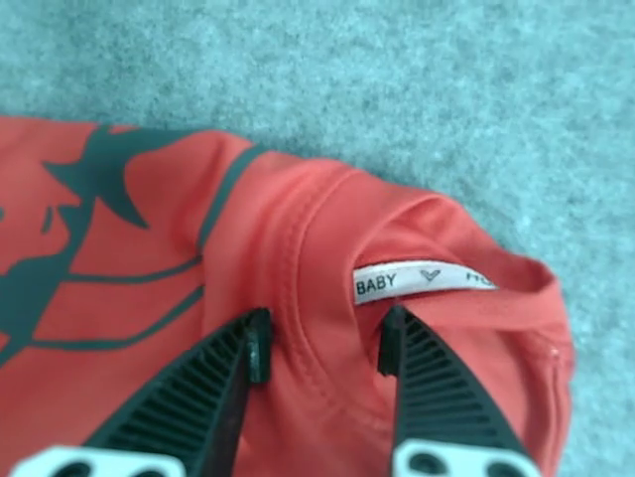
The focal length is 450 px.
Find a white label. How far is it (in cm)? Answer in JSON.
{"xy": [437, 278], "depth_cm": 12.3}
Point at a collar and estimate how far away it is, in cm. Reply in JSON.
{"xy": [397, 238], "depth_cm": 12.5}
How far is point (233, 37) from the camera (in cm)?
14.8
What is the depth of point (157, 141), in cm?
13.1
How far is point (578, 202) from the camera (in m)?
0.138
